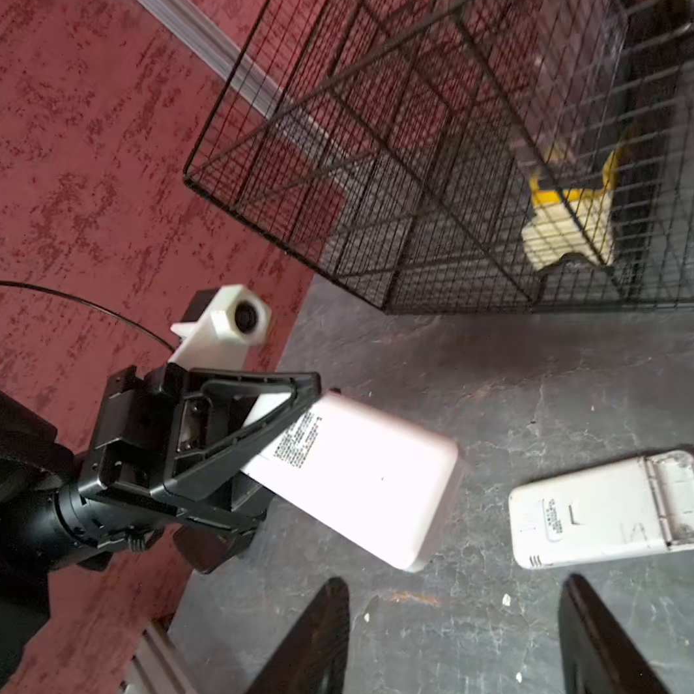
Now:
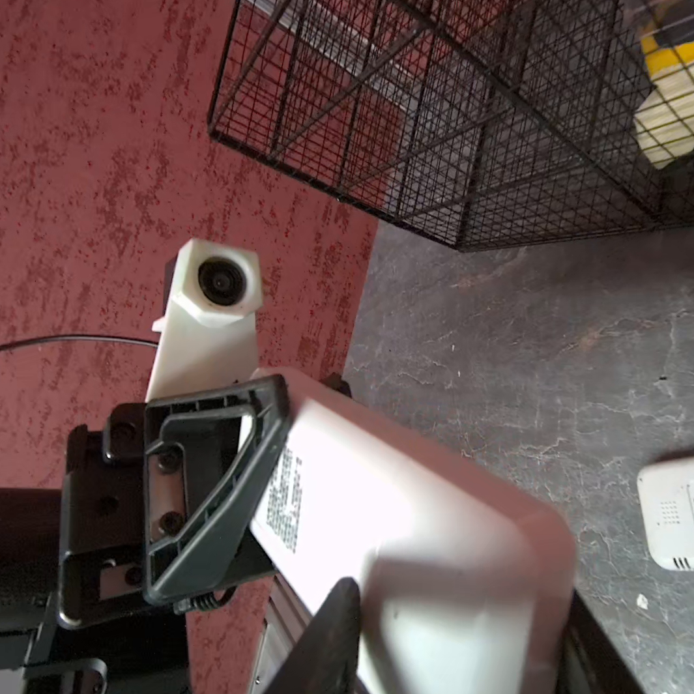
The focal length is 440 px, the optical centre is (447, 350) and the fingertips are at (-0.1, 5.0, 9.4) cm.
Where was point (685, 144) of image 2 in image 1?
[551, 256]
